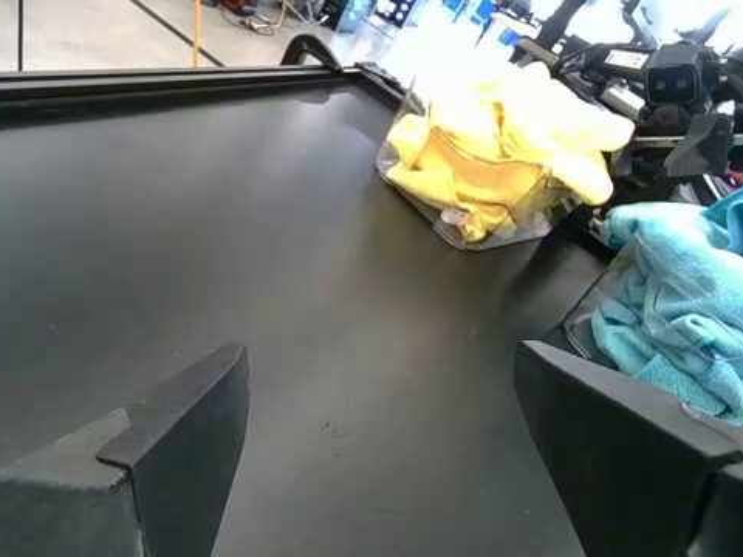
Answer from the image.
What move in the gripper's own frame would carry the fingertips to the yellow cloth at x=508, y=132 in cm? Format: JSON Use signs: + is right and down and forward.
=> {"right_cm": 14.0, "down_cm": -3.1, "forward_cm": 36.1}
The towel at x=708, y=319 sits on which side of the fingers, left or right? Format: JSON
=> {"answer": "right"}
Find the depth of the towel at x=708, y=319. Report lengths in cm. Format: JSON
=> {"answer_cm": 37.5}
